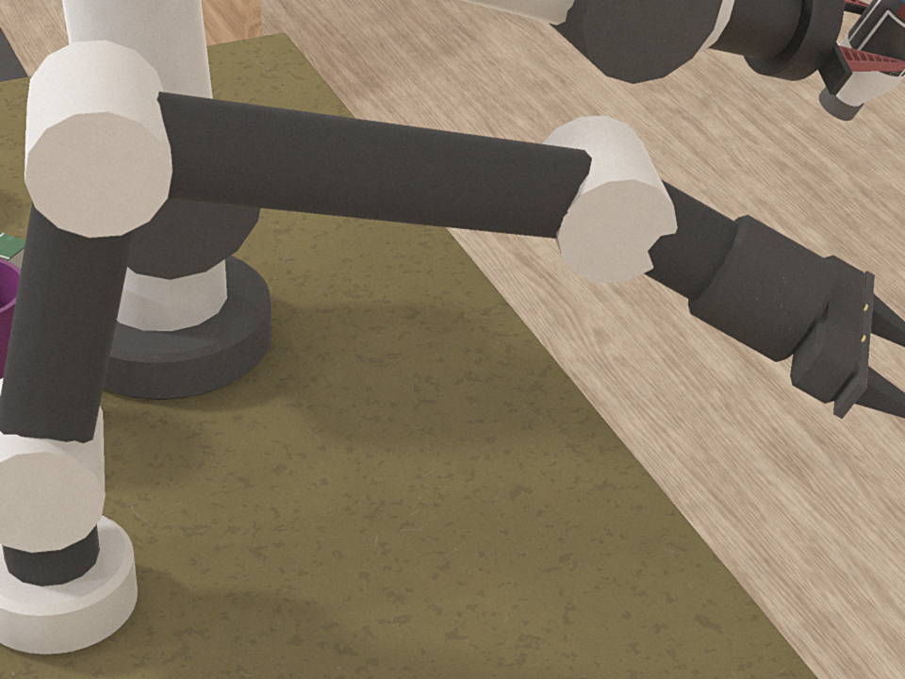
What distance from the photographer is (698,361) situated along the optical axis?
2847 mm

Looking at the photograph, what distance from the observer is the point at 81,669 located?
0.992 metres

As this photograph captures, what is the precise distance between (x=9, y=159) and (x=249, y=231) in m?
0.347

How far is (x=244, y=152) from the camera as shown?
89.0 centimetres

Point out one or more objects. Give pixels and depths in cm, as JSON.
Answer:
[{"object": "bottle", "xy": [872, 39], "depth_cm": 132.9}]

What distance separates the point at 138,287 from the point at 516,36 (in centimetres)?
263.3

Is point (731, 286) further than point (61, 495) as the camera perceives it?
Yes

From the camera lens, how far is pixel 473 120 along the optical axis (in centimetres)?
343.9

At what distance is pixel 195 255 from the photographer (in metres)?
1.138

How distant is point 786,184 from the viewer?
3276mm

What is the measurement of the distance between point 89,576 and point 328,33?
2.806 m

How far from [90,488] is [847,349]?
1.296 feet

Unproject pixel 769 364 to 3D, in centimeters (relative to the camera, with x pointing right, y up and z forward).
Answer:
(46.9, -3.7, 284.5)

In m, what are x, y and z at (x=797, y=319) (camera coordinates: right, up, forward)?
(0.182, 0.011, 1.017)

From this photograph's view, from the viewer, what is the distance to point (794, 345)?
1.023m

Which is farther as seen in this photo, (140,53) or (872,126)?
(872,126)

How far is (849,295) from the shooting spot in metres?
1.051

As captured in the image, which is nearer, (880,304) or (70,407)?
(70,407)
